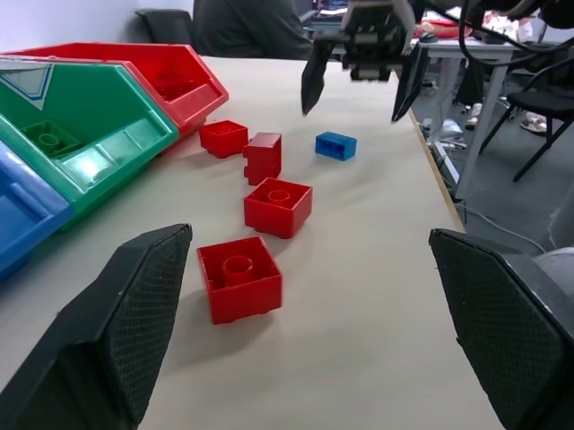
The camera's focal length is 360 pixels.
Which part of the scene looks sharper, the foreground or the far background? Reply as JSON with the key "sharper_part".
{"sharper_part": "foreground"}
Can you see whether pixel (122, 118) or pixel (336, 313) is farther from the camera? Answer in a sentence.
Of the pair pixel (122, 118) and pixel (336, 313), the one farther out is pixel (122, 118).
Quick one: pixel (272, 320) or pixel (45, 133), which is farther out from the camera? Answer in a sentence.
Comparing how far pixel (45, 133) and pixel (272, 320) are from the camera, the farther is pixel (45, 133).
camera to pixel (213, 202) longer than camera to the red blocks located at (239, 279)? Answer yes or no.
Yes.
is pixel (153, 320) nearer to camera compared to pixel (198, 173)
Answer yes or no.
Yes.
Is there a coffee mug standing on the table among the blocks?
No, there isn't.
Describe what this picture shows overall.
A robot gripper's dark fingers frame a pale tabletop with several red toy blocks and a blue one. Red, green and blue bins stand along the left side, and another dark gripper hangs over the far part of the table. Behind it are chairs, another table and a grey floor.
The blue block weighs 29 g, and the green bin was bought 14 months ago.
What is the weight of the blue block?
29 g
